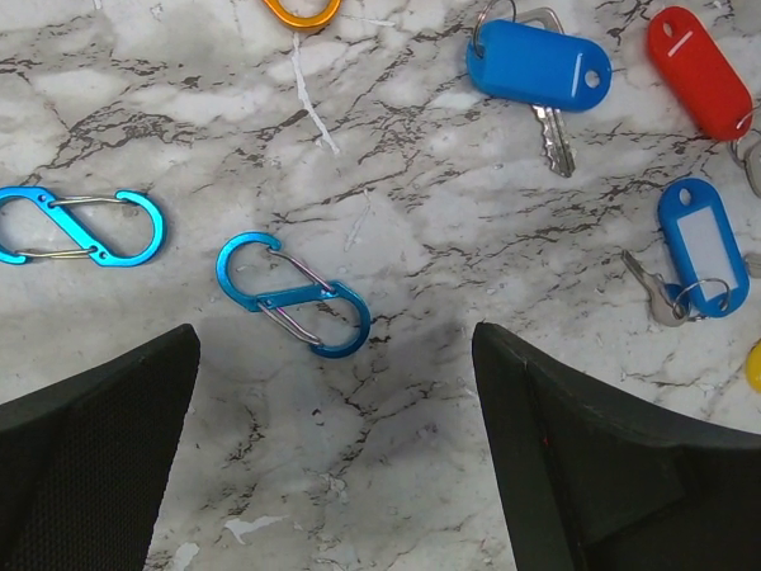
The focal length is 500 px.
**Question:** Farther from the gripper's fingertips: the blue clip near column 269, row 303 or the silver key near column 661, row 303?
**Answer:** silver key

**Question:** From the blue tag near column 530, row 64, is the gripper toward the left or right edge of the image?
**Answer:** left

**Question:** Is a 0.08 meters forward movement of the gripper going to overshoot the blue tag with the fingertips? (yes/no)
**Answer:** yes

**Question:** is the silver key down or up from the blue tag in the photo? one word answer
**Answer:** down

